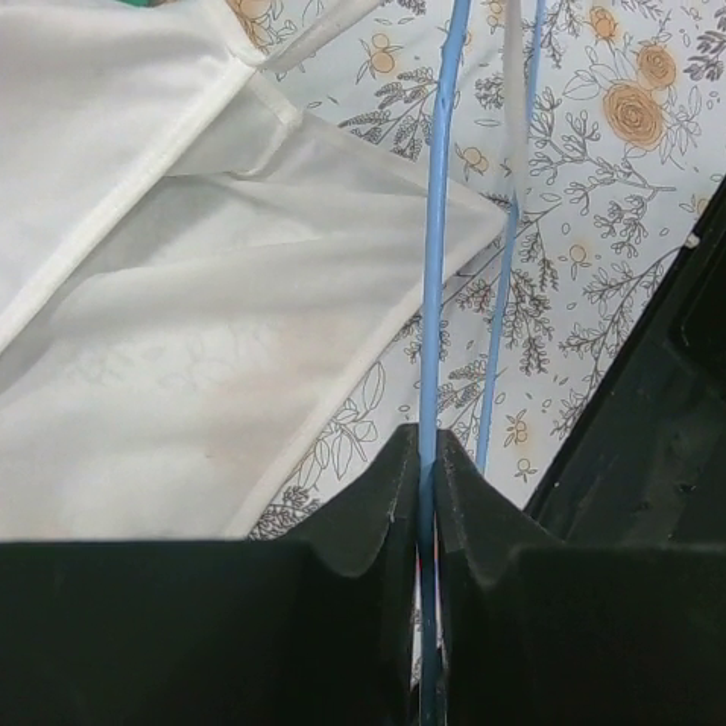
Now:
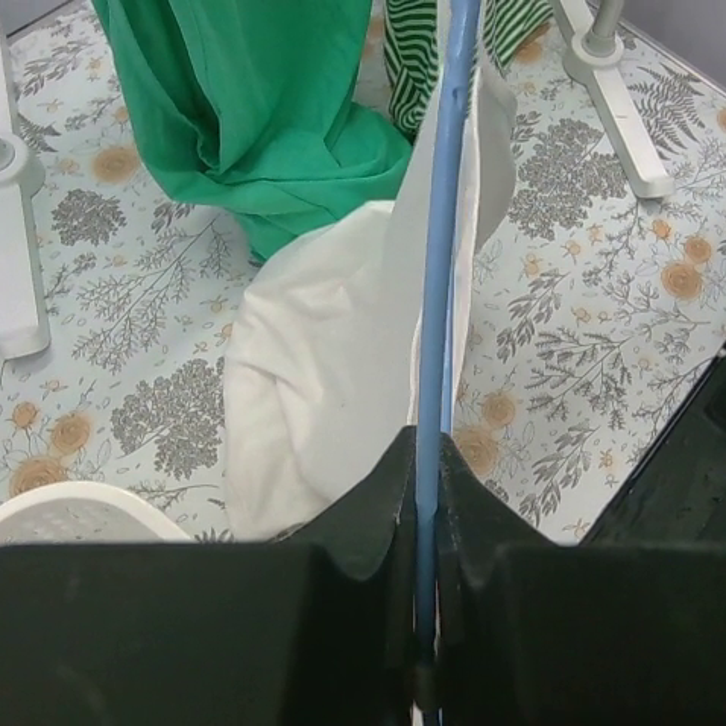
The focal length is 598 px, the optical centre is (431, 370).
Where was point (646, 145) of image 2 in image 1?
out of view
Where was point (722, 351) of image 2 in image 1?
[692, 238]
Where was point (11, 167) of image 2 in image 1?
out of view
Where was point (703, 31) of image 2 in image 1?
out of view
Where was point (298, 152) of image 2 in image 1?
out of view
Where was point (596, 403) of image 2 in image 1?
[499, 325]
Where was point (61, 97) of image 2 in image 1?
out of view
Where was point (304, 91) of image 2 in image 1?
out of view
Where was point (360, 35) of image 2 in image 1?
out of view
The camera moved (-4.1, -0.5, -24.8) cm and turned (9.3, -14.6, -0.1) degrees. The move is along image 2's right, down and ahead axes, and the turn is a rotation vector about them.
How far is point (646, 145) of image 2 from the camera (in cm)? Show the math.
Same point in image 1: out of view, so can't triangulate
Depth ≈ 58.1 cm
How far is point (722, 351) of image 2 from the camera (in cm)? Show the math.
Same point in image 1: (692, 238)
Lens distortion: small
Corrected for the turn = (692, 238) rotated by (-9.3, 14.6, 0.1) degrees = (892, 325)
Shift in x = 892 − 722 = 170 px
Pixels from centre = 892 − 431 = 461 px
Depth = (focal length × move right − pixels from centre × move ahead) ÷ shift = (598 × (-4.1) − 461 × (-24.8)) ÷ 170 = (-2451.8 − (-11432.8)) ÷ 170 = 8981 ÷ 170 = 52.8 cm
